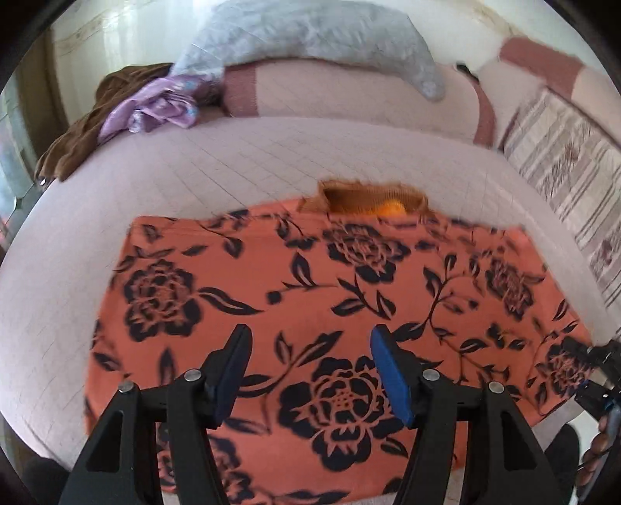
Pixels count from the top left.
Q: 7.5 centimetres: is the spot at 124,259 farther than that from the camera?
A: Yes
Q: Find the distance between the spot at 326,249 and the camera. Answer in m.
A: The spot at 326,249 sits about 0.200 metres away.
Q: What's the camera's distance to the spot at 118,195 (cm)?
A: Approximately 24.9 centimetres.
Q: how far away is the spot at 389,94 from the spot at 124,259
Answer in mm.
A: About 612 millimetres.
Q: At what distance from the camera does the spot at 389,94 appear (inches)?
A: About 17.7 inches.
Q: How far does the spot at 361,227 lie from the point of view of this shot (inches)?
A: The spot at 361,227 sits about 8.7 inches away.
